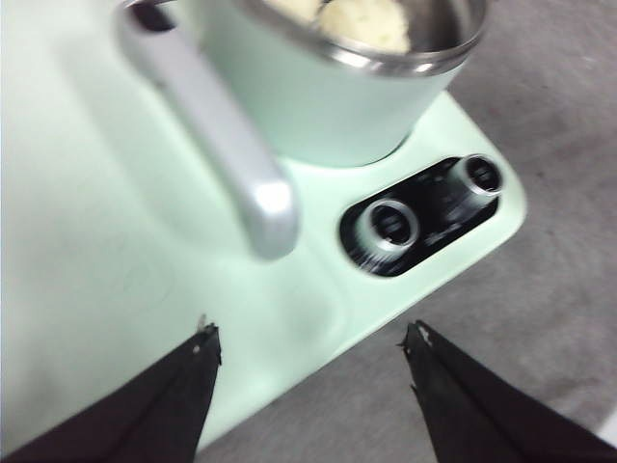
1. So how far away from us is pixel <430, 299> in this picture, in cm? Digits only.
32.3
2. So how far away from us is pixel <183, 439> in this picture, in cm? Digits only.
9.6
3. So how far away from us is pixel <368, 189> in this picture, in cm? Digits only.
28.0
